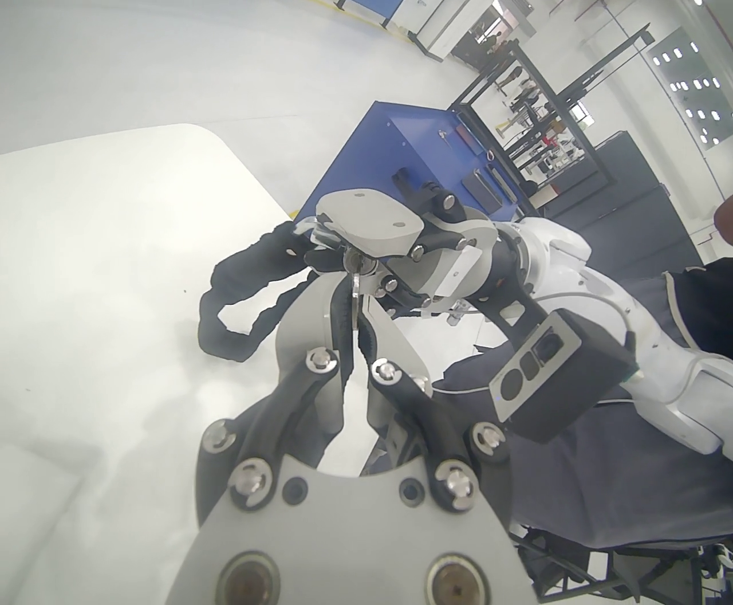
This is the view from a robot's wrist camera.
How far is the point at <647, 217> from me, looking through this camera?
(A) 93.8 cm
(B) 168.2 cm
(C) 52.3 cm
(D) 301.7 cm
D

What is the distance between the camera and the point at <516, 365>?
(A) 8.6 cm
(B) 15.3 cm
B

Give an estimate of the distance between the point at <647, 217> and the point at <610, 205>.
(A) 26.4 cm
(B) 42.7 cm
B

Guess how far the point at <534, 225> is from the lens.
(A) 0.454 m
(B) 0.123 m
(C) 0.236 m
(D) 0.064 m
C

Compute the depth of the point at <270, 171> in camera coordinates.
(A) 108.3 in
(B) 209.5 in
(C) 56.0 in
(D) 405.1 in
C

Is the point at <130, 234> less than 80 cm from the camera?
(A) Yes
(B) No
A

